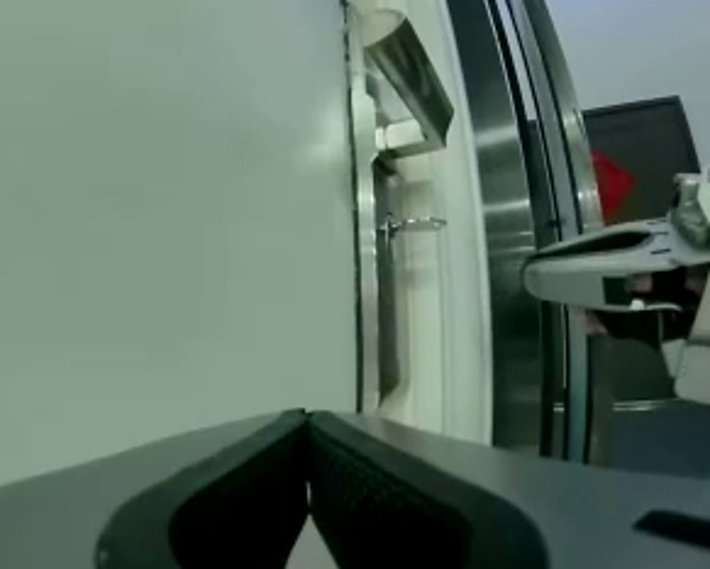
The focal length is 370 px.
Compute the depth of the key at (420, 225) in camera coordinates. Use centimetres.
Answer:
I'd say 28.6 cm.
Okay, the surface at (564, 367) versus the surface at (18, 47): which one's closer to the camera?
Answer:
The surface at (18, 47), it seems.
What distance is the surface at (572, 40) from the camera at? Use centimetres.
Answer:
I'd estimate 266.6 cm.
